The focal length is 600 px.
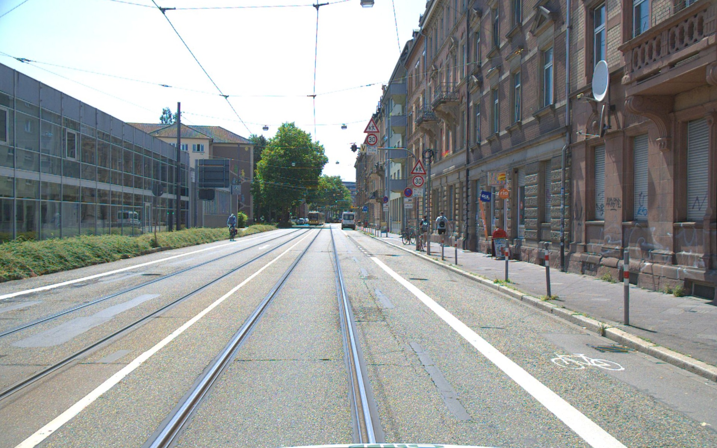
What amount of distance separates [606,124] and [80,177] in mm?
26100

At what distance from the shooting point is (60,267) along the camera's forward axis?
17.4 metres

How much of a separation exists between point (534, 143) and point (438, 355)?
15.2m

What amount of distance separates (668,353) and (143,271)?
13392mm

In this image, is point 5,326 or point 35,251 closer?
point 5,326

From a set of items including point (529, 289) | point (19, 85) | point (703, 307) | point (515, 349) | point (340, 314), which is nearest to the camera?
point (515, 349)

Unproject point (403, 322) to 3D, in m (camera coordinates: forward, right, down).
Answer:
(8.82, 0.57, 1.43)

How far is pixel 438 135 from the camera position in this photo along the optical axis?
3884 cm

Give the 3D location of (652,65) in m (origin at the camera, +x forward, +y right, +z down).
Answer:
(11.63, 5.56, -2.85)

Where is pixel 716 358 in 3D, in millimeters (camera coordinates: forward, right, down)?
(6692, 3912, 1467)

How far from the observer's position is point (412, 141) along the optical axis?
51.2m

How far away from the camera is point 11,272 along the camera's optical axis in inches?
587

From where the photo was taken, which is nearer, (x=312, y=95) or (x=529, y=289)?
(x=529, y=289)

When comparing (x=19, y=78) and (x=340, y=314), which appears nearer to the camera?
(x=340, y=314)

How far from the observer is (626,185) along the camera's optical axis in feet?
47.4

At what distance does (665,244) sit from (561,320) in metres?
4.41

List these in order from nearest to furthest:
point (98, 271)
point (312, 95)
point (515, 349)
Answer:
point (515, 349)
point (98, 271)
point (312, 95)

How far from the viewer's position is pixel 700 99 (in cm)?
1163

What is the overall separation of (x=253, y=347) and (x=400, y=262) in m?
15.3

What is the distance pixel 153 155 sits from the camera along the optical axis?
145 feet

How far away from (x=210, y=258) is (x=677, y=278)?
50.8 ft

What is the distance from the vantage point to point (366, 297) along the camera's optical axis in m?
11.7

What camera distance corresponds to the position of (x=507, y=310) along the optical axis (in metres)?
10.5
